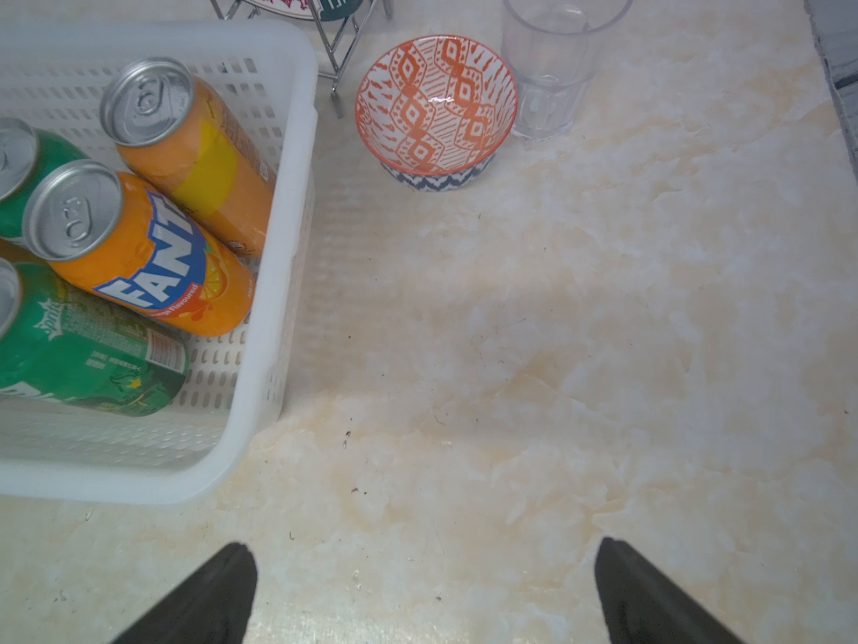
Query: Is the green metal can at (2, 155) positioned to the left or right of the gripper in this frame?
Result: Left, I think.
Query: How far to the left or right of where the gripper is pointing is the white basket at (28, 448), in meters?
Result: For the white basket at (28, 448): 0.204 meters left.
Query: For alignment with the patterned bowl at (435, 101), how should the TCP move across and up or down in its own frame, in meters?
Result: You'd move 0.004 meters right and 0.118 meters up.
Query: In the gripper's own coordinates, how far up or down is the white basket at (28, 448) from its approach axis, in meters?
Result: Move the gripper 0.040 meters down.
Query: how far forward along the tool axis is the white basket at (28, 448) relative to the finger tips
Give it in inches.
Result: The white basket at (28, 448): 3.0 inches.
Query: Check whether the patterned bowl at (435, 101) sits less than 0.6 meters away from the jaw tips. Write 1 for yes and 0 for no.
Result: 1
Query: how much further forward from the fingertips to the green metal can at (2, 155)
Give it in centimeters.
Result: I'd say 14.9 centimeters.
